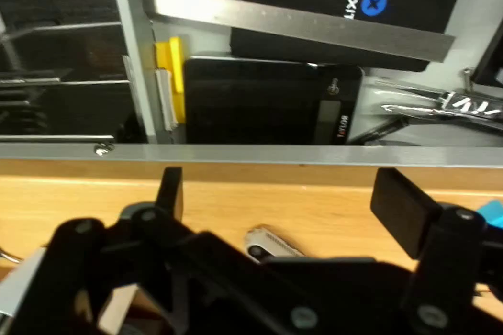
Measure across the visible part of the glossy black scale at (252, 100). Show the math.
Actual span ≈ 19.4 cm
Edges: (185, 100), (355, 102)
Span in pixels = √((355 − 185)² + (102 − 100)²) = 170 px
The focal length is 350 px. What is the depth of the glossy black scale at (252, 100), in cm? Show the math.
Depth = focal length × actual span / span in pixels = 350 × 19.4 / 170 = 39.9 cm
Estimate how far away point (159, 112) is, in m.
0.43
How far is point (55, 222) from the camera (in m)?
0.38
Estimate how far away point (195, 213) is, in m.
0.36
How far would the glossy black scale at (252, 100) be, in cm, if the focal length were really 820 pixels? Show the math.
Depth = focal length × actual span / span in pixels = 820 × 19.4 / 170 = 93.6 cm
